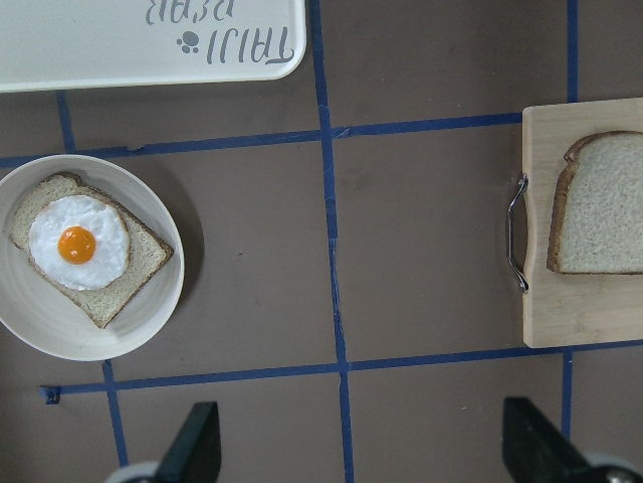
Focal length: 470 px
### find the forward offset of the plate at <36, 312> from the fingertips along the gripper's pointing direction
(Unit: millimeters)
302 mm

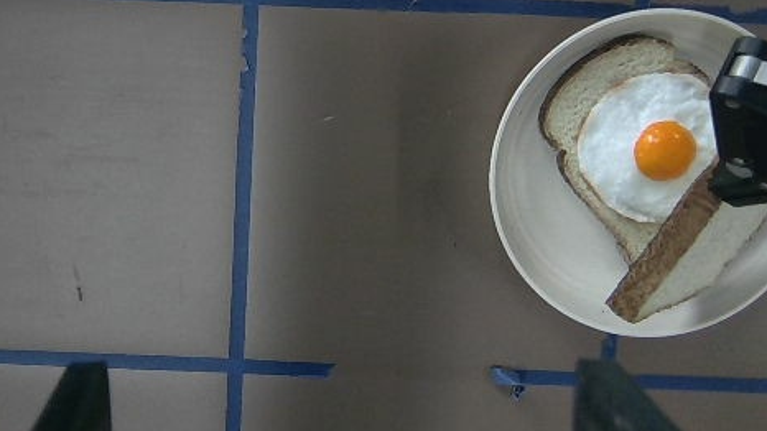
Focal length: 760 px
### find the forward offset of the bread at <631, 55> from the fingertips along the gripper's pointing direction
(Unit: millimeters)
305 mm

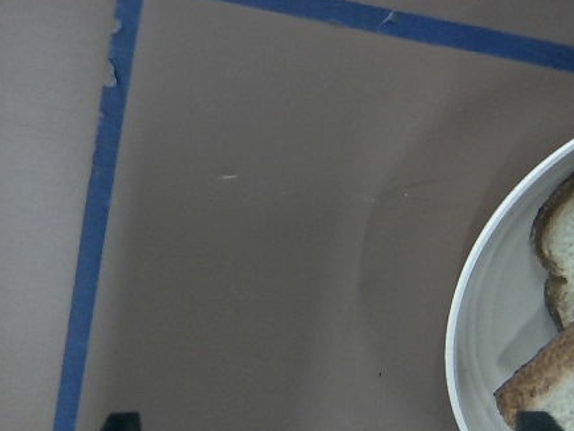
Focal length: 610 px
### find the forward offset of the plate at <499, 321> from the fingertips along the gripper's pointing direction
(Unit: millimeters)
108 mm

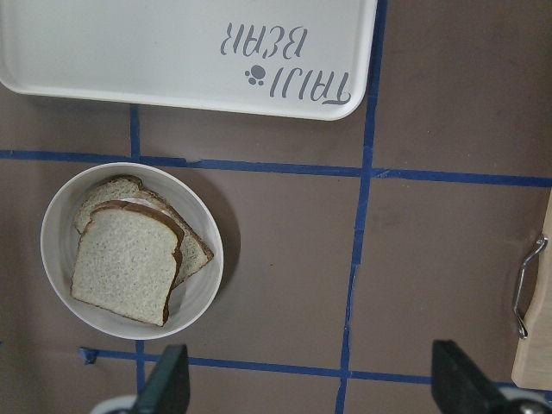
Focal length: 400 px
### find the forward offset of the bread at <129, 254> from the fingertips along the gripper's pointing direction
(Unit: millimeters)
256 mm

